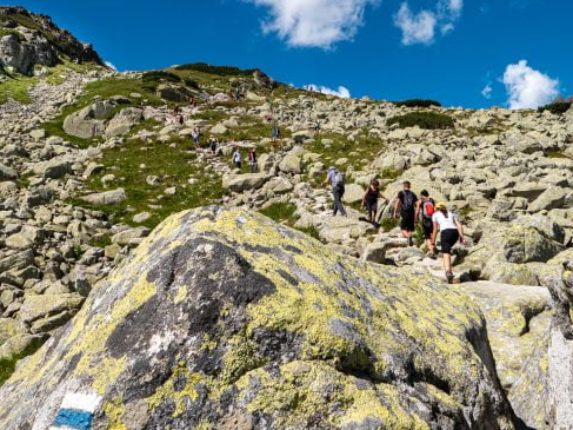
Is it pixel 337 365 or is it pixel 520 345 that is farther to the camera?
pixel 520 345

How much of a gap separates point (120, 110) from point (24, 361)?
52423 mm

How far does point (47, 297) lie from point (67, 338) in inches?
394

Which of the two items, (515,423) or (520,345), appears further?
(520,345)

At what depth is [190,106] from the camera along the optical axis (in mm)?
67824

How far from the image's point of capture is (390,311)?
17.0 ft

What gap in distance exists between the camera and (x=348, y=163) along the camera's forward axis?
35.0 meters

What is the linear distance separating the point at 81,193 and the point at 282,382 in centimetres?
2775

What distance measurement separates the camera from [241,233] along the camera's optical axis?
518cm

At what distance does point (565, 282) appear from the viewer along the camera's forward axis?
5264 millimetres

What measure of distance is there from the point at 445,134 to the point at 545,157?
1303 centimetres

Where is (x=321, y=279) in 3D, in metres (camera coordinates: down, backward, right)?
(0.77, -5.00, 0.42)

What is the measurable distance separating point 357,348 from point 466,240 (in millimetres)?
14017

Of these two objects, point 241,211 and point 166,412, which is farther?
point 241,211

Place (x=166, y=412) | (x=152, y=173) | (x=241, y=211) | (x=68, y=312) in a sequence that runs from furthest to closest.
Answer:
(x=152, y=173), (x=68, y=312), (x=241, y=211), (x=166, y=412)

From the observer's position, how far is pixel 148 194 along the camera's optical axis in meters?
29.0

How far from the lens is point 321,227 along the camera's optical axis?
20.8 meters

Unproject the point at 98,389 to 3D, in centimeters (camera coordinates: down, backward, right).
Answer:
(154, -370, -166)

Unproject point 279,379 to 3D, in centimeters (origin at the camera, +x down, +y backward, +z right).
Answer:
(154, -390, -7)

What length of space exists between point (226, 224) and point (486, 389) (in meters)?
3.65

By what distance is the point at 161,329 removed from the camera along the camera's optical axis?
4048 mm

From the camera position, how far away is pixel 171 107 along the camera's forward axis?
6397cm

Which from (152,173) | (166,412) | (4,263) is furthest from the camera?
(152,173)
